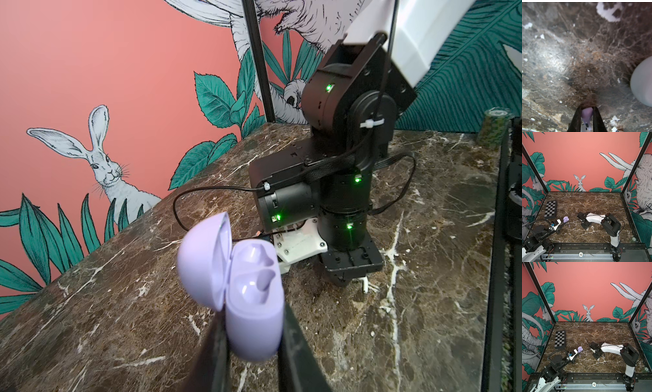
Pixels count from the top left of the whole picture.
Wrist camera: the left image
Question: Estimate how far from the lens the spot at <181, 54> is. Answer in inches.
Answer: Close to 26.5 in.

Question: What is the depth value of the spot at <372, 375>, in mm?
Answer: It's 262 mm away.

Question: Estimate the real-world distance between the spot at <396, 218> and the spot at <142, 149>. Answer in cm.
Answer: They're about 66.5 cm apart.

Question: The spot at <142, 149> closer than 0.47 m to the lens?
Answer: no

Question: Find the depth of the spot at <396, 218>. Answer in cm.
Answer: Its depth is about 41.6 cm.

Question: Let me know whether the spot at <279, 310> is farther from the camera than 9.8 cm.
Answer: no

